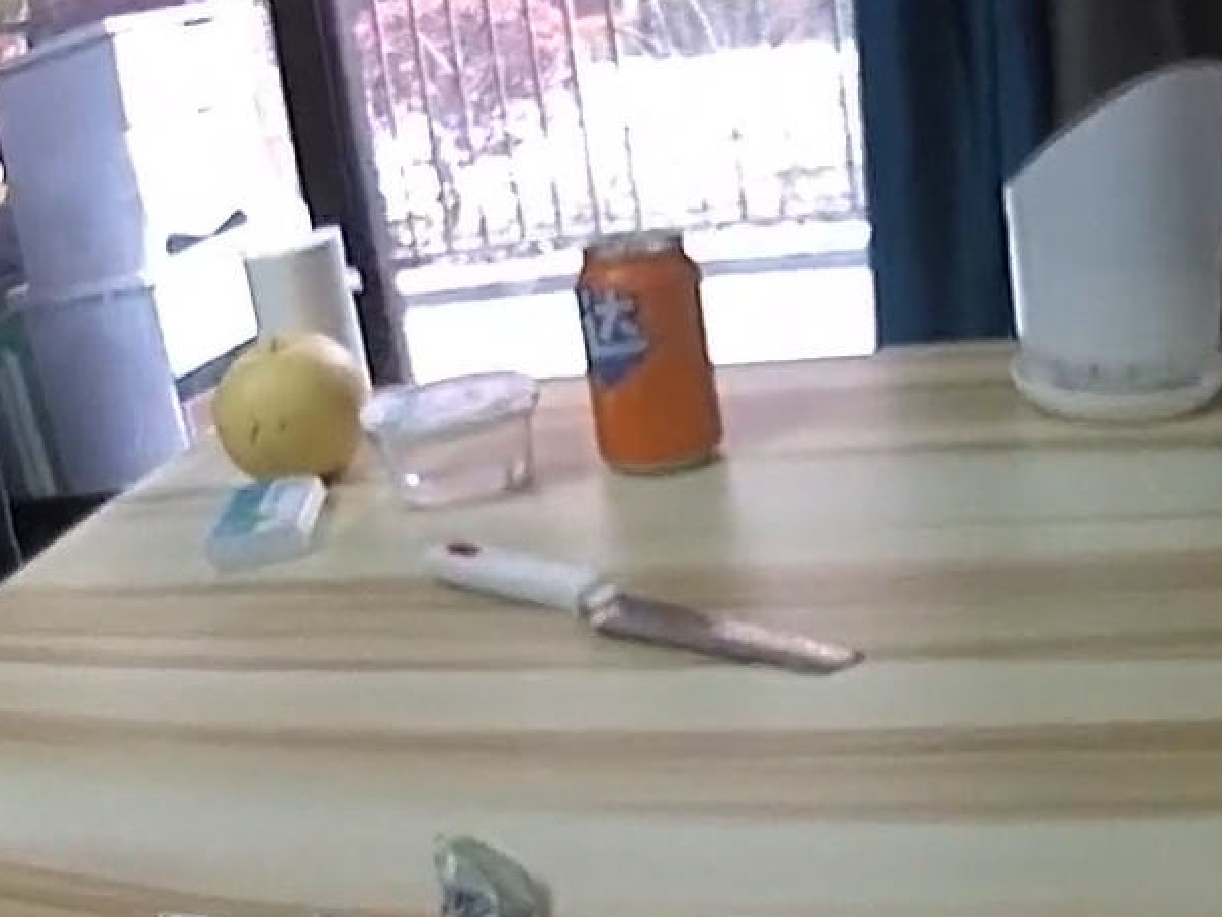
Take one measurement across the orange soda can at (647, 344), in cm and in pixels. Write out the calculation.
Real size: about 11.5 cm
Opposite edges: (632, 233), (665, 470)
Size in the image = sqrt((665 - 632)^2 + (470 - 233)^2) = 239 px
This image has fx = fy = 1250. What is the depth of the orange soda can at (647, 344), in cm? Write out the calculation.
Depth = focal length * real size / size in the image = 1250 * 11.5 / 239 = 60.1 cm
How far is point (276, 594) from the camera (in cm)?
53.3
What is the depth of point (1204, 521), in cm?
49.7
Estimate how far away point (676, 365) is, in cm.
58.6
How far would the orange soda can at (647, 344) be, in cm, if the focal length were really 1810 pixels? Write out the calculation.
Depth = focal length * real size / size in the image = 1810 * 11.5 / 239 = 87.1 cm
